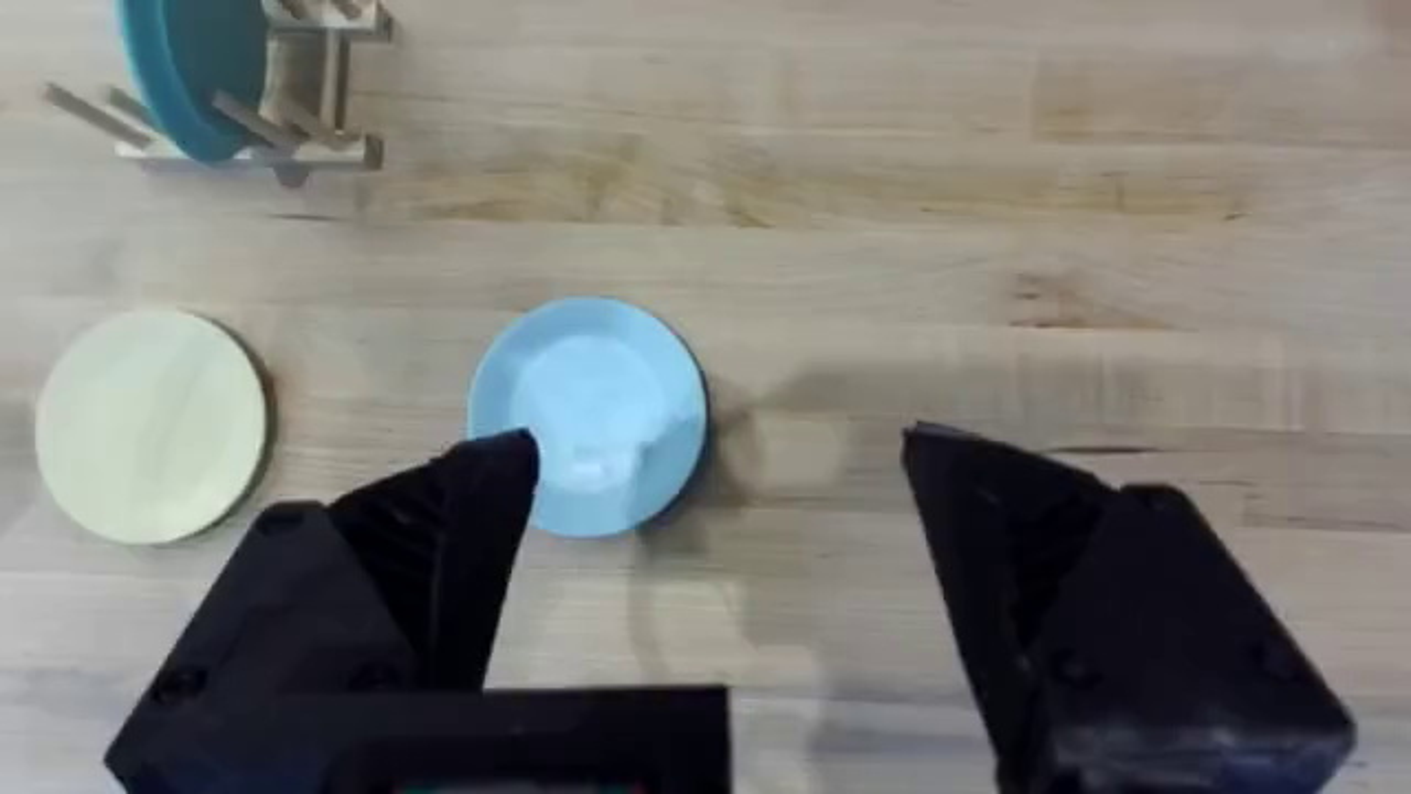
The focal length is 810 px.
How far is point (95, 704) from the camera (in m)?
0.39
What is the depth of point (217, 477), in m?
0.40
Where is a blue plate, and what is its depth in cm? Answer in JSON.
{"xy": [589, 373], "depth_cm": 38.7}
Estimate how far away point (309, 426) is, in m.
0.40
